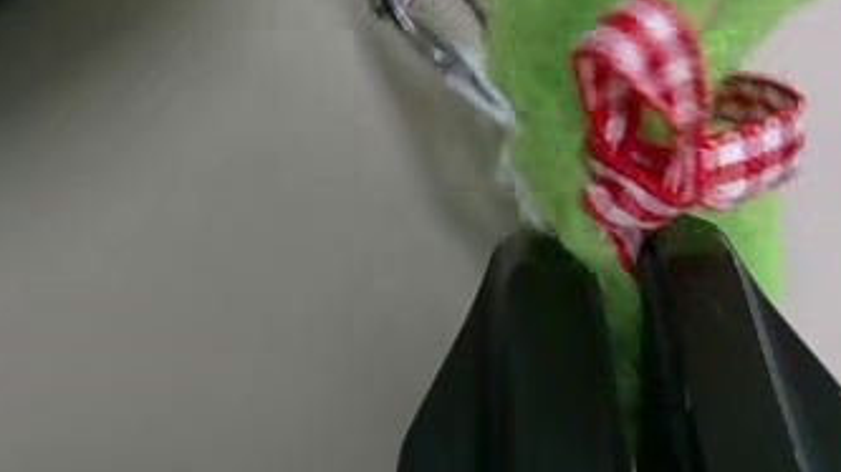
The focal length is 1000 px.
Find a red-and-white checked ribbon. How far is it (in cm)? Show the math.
Position in the image: (675, 145)
Endpoints: (617, 12), (725, 209)
Apparent span = √((725 − 617)² + (209 − 12)²) = 225 px
Real span ≈ 1.9 cm
Distance from the camera = focal length × real span / apparent span = 1000 × 1.9 / 225 = 8.4 cm
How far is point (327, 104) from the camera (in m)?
0.115
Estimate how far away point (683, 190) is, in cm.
7.8
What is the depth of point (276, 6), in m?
0.115
